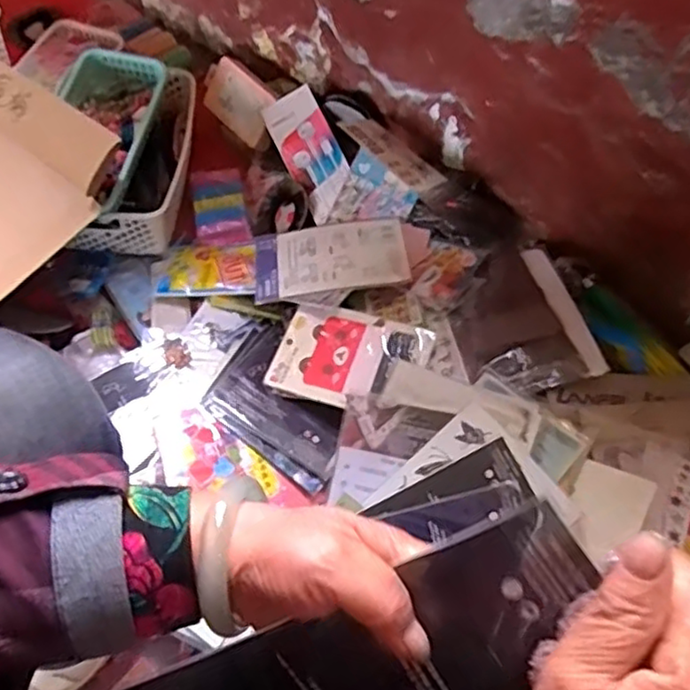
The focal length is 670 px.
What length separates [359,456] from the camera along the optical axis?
75.8cm

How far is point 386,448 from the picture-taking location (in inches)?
29.44

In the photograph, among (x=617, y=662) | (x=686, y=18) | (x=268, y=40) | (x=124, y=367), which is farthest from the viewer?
(x=268, y=40)

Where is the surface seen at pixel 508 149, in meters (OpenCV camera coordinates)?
(0.209, -0.248, 0.882)

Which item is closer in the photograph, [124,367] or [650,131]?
[650,131]

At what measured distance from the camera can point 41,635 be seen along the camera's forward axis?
28.7 cm

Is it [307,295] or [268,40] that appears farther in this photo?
[268,40]

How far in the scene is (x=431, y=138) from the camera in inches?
37.14

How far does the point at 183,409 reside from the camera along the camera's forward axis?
30.45 inches

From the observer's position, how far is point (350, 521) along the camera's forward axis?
0.927ft

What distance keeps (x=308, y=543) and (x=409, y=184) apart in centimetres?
70.6

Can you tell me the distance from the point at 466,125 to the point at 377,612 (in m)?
0.752

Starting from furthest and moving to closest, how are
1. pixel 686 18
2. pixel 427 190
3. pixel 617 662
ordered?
pixel 427 190
pixel 686 18
pixel 617 662

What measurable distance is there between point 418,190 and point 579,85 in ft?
0.771

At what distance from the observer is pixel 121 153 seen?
0.919m

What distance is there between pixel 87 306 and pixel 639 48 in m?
0.712

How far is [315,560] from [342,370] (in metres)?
0.532

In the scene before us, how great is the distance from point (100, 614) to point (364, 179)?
716 mm

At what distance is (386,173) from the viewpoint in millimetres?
903

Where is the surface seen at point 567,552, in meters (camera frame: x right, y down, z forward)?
(0.083, 0.078, 0.247)

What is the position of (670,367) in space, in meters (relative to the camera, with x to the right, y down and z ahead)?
(0.395, 0.028, 0.817)

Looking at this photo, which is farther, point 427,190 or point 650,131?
point 427,190

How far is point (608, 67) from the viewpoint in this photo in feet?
2.338
